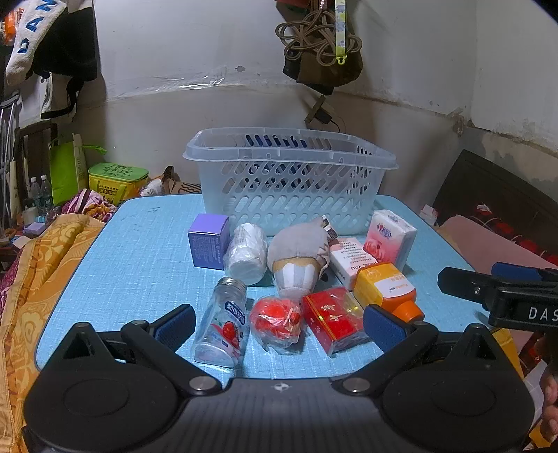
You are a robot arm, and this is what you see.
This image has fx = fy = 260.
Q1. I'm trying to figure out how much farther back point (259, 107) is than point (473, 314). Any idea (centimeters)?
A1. 71.1cm

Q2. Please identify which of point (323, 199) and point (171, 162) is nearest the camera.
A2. point (323, 199)

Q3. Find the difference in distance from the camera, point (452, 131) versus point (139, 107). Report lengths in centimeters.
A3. 15.5cm

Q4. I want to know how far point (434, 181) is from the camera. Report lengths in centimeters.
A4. 119.3cm

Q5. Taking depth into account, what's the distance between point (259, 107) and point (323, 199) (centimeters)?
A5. 82.4cm

